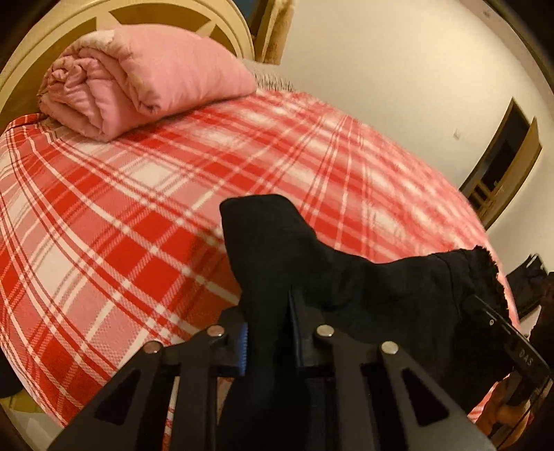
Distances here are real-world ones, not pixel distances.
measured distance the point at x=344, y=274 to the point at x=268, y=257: 0.062 m.
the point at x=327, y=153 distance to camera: 0.459 m.
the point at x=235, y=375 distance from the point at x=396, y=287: 0.148 m.
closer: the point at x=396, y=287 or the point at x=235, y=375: The point at x=235, y=375.
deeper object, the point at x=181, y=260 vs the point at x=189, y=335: The point at x=181, y=260.
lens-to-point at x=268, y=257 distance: 0.136 m.
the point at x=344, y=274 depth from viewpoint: 0.153 m.
